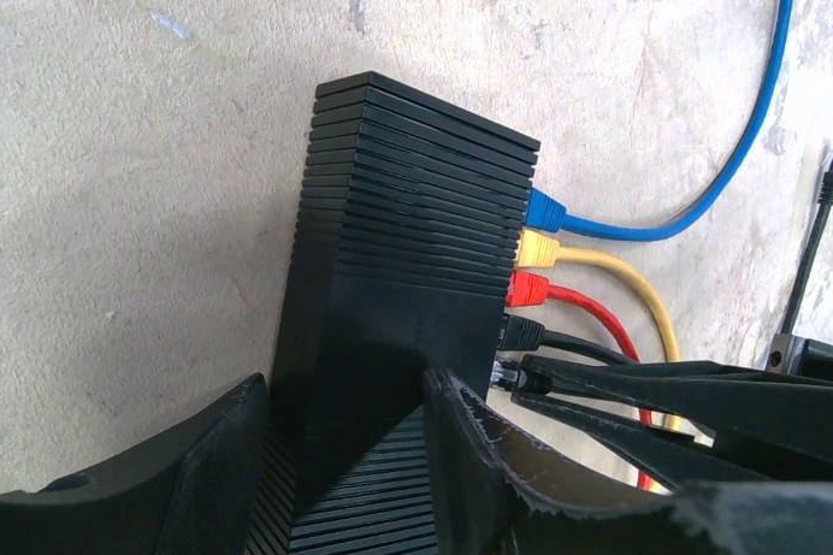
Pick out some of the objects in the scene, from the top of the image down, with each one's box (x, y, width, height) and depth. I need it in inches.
blue ethernet cable: [525, 0, 268, 242]; 7.1 in
yellow ethernet cable: [515, 229, 168, 202]; 7.1 in
red ethernet cable: [506, 271, 146, 219]; 7.2 in

